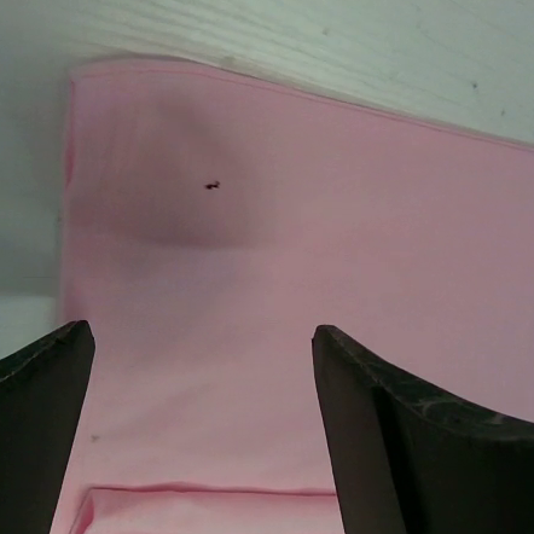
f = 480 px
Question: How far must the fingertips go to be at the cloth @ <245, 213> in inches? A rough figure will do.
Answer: 2 inches.

